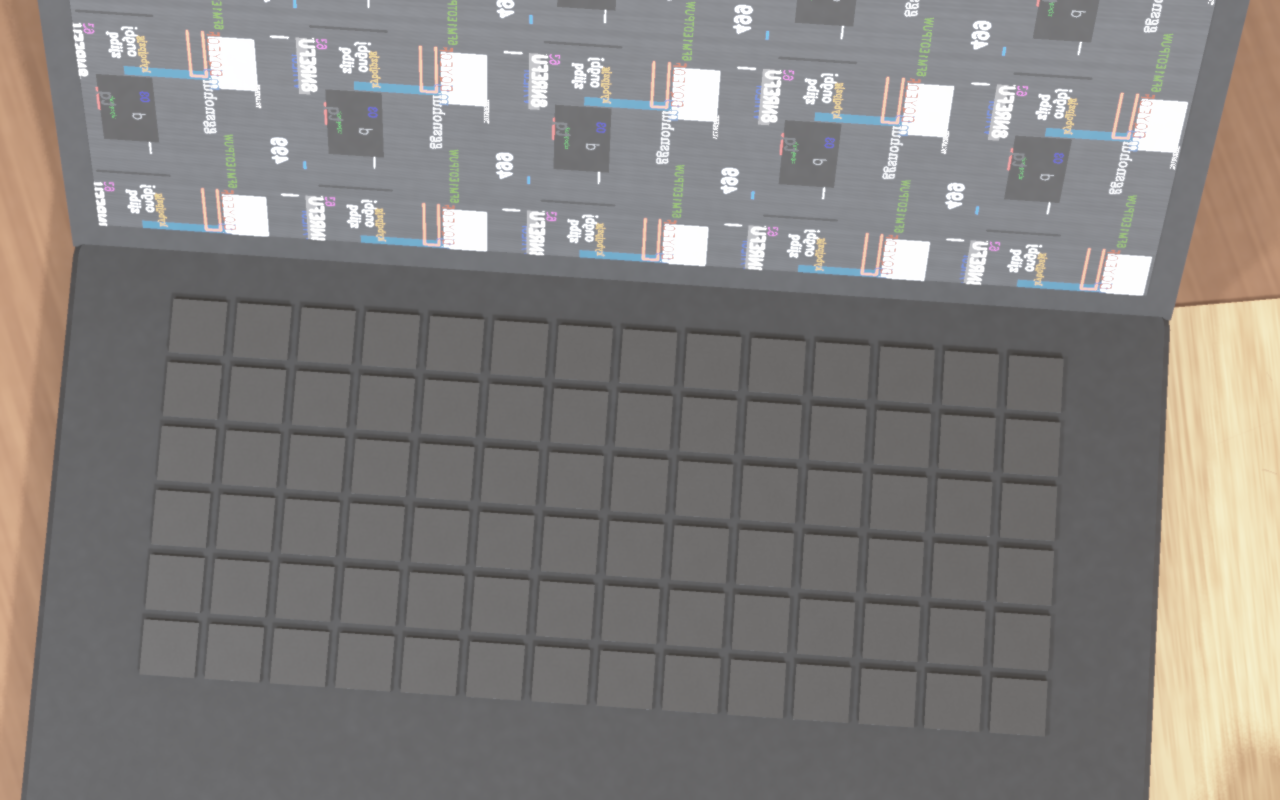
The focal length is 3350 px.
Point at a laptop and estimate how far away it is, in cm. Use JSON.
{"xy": [615, 396], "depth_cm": 98.5}
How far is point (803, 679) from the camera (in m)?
0.971
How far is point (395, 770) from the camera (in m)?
0.968
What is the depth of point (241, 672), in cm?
97.1
